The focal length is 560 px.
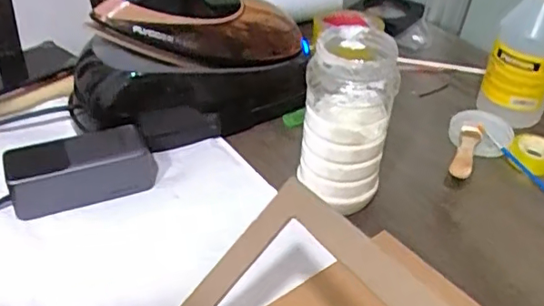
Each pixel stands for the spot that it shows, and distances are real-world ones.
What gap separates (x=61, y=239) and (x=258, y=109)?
9.85 inches

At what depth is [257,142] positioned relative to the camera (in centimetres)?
64.8

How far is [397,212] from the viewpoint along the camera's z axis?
55.2 centimetres

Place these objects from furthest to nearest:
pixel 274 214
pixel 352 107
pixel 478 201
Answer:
pixel 478 201 > pixel 352 107 > pixel 274 214

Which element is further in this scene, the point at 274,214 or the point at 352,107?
the point at 352,107

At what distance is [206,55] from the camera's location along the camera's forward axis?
0.59 m

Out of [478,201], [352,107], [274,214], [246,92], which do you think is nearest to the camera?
[274,214]

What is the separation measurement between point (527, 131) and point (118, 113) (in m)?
0.46

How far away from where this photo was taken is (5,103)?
61.9 centimetres

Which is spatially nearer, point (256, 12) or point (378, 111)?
point (378, 111)

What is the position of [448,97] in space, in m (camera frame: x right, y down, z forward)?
(0.225, -0.070, 0.720)

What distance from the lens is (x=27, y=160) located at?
1.760 feet

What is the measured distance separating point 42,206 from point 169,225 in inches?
4.73

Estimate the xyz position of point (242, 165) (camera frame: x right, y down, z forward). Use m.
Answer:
(-0.033, 0.014, 0.623)

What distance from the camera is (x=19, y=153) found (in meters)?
0.53

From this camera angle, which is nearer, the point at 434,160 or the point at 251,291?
the point at 251,291

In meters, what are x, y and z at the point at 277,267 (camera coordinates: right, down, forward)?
(0.005, 0.099, 0.491)

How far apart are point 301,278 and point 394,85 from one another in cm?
18.1

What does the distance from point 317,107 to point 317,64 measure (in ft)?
0.16

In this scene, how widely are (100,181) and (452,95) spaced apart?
45.4 cm

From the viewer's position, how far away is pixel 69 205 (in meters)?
0.53

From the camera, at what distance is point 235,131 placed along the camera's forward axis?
63.6 centimetres

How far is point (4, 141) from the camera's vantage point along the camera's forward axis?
0.62 m
